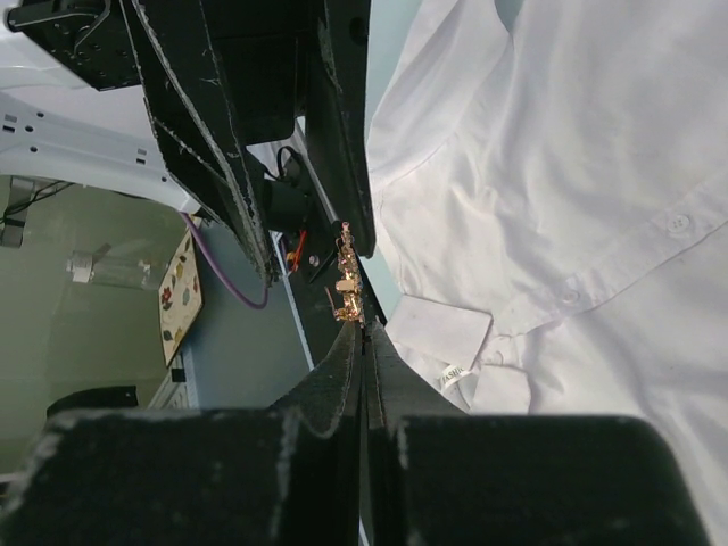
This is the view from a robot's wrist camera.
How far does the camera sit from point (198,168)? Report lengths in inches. Around 7.2 in.
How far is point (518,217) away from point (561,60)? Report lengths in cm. That's roughly 12.0 cm.
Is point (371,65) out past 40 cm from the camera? Yes.
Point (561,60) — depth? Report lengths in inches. It's roughly 12.9 in from the lens.
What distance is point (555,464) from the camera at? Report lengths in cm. About 3.2 cm.
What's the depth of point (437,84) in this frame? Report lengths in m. Looks like 0.428 m.
